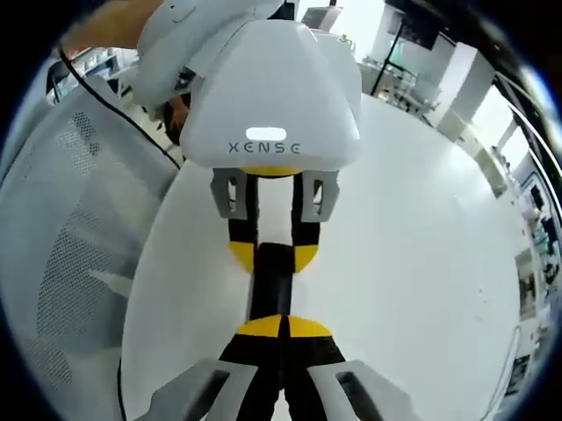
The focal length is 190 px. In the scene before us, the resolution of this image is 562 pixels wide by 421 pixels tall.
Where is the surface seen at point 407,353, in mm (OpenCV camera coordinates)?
(165, 168, 157)

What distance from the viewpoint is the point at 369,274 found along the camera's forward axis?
205 millimetres

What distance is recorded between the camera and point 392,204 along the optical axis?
264mm

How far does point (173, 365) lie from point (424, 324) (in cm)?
32.0

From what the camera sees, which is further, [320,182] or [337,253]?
[337,253]

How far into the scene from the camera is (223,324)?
16.3 cm

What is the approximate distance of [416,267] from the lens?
8.55 inches

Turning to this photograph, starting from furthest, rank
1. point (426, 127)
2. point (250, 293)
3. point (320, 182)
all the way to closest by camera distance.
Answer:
point (426, 127), point (250, 293), point (320, 182)

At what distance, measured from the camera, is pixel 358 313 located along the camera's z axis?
183 mm

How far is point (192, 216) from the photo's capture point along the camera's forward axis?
0.213 metres

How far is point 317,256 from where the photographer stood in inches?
8.27

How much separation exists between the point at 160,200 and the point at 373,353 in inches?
13.84

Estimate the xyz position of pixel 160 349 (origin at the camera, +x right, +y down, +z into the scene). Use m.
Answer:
(-0.133, 0.134, 0.135)

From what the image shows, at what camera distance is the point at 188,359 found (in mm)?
138

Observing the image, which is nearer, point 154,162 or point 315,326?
point 315,326

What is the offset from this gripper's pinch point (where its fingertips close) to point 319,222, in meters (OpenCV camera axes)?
(0.018, -0.058, 0.019)

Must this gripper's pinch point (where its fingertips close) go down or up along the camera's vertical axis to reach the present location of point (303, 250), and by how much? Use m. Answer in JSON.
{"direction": "up", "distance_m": 0.034}

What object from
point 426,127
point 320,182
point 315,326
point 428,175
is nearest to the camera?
point 315,326

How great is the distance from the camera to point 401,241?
23.4cm

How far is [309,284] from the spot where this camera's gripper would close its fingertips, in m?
0.069

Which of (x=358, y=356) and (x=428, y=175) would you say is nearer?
(x=358, y=356)

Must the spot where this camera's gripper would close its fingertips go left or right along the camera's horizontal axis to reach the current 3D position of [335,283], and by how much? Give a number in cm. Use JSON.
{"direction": "right", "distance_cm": 4.8}

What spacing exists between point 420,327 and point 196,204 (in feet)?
1.143

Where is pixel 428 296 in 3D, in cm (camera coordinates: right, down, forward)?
(21.5, 10.4, 19.7)

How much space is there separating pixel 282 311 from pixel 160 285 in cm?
13.8

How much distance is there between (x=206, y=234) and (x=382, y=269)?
22.2cm

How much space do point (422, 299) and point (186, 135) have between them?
0.303 metres
